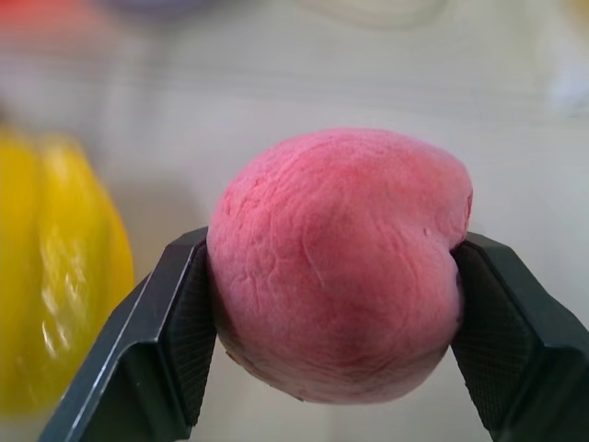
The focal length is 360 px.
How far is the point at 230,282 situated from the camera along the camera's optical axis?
0.071m

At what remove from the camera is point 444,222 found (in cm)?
7.5

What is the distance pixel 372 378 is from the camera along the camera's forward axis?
67 millimetres

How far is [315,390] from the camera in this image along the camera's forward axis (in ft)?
0.230

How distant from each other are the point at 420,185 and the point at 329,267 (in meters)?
0.026

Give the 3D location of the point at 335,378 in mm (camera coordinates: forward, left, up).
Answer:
(67, -8, -29)

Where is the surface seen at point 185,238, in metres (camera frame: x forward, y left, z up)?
(0.082, 0.024, -0.004)

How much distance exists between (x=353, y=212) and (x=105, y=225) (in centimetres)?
10.7

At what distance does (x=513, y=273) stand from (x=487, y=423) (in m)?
0.030

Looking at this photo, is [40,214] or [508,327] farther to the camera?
[40,214]

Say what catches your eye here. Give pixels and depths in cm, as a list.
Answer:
- peach (337, 263): 6.4 cm

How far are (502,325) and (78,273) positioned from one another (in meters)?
0.126

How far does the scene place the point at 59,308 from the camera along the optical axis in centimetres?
12.0

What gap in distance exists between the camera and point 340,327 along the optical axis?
0.209 feet

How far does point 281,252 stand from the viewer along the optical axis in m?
0.065

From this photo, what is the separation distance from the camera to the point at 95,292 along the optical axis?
0.126 metres

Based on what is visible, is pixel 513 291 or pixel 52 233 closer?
pixel 513 291
